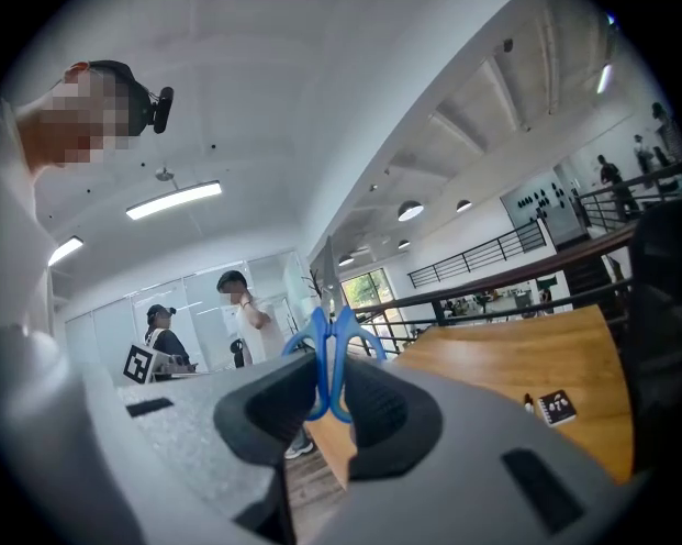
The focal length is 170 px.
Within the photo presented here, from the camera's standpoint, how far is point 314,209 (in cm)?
230.8

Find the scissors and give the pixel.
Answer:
(333, 356)

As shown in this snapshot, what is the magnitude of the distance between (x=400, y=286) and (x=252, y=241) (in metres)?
6.548

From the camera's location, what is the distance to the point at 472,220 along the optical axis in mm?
5112

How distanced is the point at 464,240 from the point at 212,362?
801.1 centimetres

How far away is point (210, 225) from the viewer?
7.698 ft

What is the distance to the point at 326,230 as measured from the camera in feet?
7.283

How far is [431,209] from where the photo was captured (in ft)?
19.814

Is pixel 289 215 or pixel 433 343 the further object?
pixel 289 215

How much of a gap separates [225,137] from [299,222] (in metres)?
1.814

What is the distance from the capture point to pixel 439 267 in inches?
262.45

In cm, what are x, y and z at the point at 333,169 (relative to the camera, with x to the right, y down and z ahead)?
(-7.9, -113.0, 166.0)

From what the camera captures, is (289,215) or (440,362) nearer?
(440,362)

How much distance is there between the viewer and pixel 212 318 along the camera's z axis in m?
2.054

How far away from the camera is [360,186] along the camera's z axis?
151.1 centimetres

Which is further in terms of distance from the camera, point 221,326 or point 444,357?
point 221,326

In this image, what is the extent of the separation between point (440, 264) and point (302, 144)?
684.6 cm

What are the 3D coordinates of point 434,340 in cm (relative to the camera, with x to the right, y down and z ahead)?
(58.3, 41.8, 91.7)
